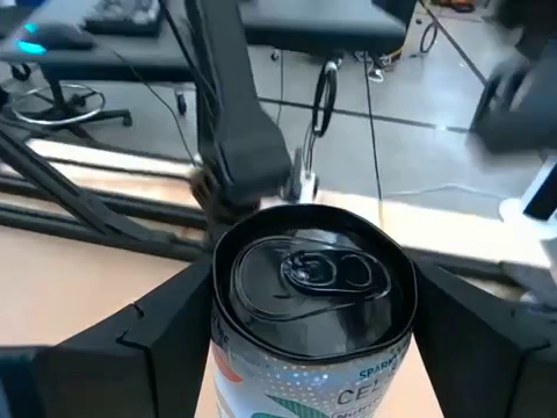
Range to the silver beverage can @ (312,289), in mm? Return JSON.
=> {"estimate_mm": 97}
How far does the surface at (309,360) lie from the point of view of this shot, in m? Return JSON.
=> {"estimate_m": 0.085}
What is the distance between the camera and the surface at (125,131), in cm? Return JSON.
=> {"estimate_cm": 189.6}
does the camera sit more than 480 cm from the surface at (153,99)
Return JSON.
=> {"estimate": false}
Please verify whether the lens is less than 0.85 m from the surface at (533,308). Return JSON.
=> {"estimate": true}
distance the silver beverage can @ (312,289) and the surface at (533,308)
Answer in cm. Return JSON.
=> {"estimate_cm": 41.8}
